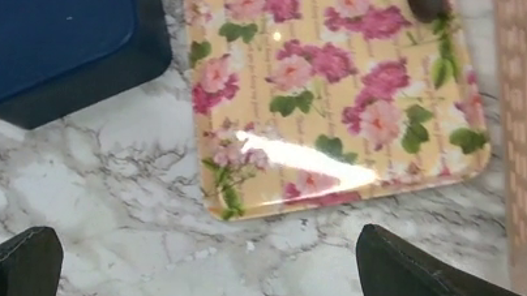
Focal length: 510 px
Estimate how far from the lens the dark blue box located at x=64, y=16 is. [centimeters] A rough figure will do. Leave out the unit. -> 44
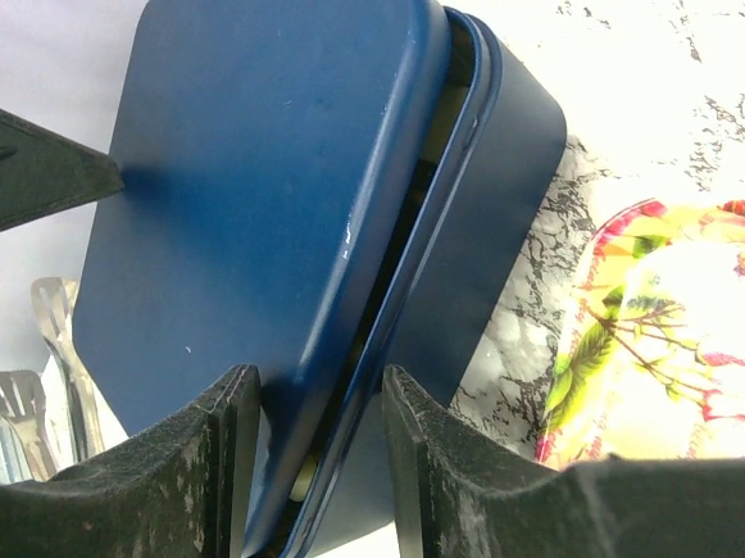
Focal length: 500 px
Estimate how far from the lens the blue lid is. [centimeters] A rough figure will do. Leave out the unit. -> 16
